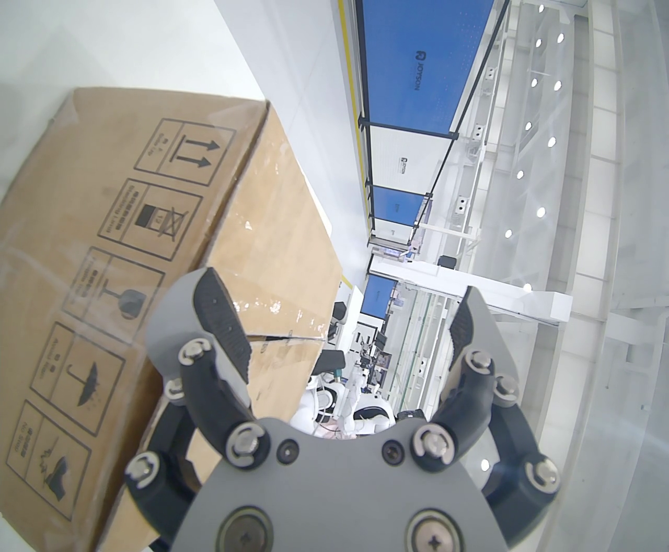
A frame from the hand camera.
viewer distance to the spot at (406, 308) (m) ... 6.98
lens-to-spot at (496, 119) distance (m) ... 5.68
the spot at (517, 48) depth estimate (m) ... 5.23
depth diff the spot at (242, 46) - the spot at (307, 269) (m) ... 0.81
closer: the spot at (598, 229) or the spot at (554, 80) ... spot at (598, 229)
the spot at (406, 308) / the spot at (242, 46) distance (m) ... 6.64
